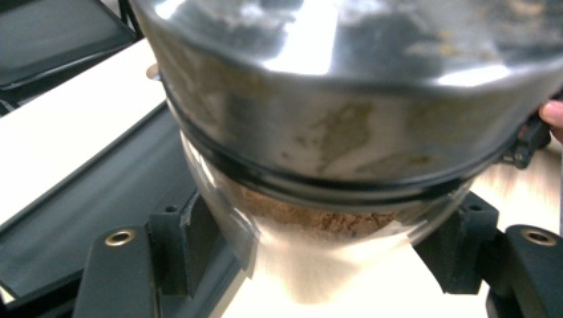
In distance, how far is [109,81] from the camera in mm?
397

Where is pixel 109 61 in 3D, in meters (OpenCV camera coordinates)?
(-0.256, -0.145, 0.425)

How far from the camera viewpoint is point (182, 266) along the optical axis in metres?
0.07

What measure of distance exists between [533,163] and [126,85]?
1.740 feet

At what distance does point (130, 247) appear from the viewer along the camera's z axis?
62mm

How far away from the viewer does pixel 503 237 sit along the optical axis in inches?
2.63

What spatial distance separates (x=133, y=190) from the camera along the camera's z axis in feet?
0.97

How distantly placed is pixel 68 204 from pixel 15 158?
99 mm

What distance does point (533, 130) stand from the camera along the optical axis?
30.4 centimetres

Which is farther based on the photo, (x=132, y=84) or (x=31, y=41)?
(x=31, y=41)

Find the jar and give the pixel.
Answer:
[332,133]

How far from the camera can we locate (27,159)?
0.31 meters

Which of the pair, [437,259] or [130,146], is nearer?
[437,259]

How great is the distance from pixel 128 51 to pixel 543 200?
58.3 centimetres

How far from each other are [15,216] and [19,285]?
68 millimetres

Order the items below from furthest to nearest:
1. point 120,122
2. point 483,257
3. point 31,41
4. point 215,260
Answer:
point 31,41, point 120,122, point 215,260, point 483,257

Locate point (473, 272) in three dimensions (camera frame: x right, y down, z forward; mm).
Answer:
(50, 29, 74)

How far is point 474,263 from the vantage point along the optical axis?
73 mm
